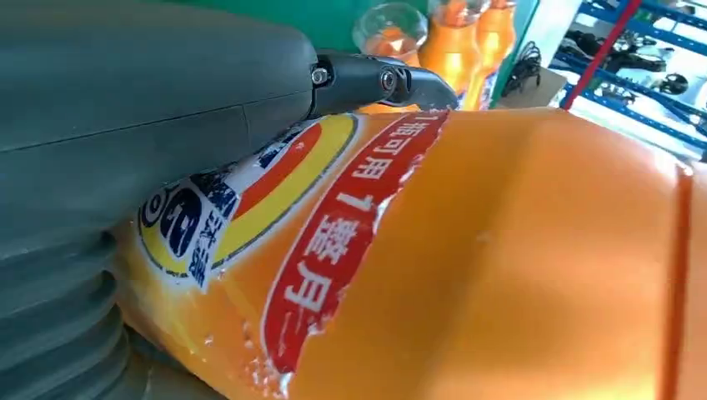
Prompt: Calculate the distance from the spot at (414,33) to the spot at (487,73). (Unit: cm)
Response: 22.2

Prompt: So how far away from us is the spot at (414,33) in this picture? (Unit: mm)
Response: 281

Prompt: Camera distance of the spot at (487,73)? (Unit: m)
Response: 0.463

